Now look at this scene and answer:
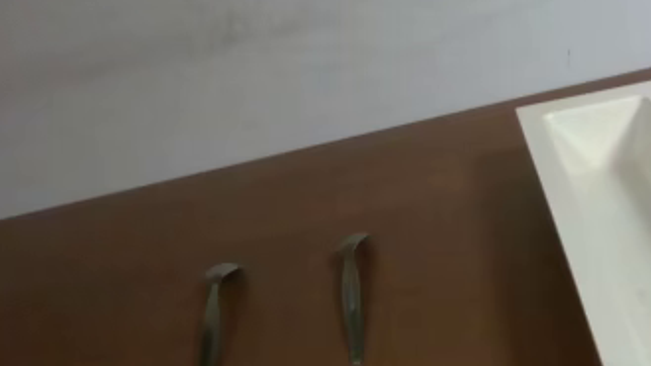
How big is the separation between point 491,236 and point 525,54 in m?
0.246

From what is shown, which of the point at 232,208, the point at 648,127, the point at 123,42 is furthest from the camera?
the point at 123,42

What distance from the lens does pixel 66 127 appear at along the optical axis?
26.48 inches

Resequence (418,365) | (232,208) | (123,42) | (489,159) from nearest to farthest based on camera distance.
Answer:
(418,365) → (489,159) → (232,208) → (123,42)

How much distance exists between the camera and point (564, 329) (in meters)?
0.326

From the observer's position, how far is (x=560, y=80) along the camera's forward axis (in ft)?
1.965

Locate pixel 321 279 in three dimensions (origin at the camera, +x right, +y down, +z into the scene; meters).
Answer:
(-0.001, 0.066, 0.440)

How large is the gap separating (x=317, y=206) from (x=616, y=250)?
246 mm

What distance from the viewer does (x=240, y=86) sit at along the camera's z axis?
63.7 centimetres

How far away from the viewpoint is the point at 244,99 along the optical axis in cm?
64.3

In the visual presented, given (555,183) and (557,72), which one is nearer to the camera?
(555,183)

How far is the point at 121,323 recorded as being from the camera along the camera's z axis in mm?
469

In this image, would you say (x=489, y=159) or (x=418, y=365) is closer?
(x=418, y=365)

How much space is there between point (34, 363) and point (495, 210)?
329mm

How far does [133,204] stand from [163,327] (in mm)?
226

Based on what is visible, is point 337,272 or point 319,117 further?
point 319,117

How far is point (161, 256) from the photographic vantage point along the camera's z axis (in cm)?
54.0

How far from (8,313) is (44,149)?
0.205 meters

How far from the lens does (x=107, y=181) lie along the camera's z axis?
0.695m

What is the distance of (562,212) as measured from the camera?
0.322 metres

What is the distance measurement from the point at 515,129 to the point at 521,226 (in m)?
0.153

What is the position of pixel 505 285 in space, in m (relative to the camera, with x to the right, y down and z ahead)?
(0.108, 0.061, 0.372)

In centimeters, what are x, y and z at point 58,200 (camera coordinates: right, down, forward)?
(-26.9, 1.9, 71.0)
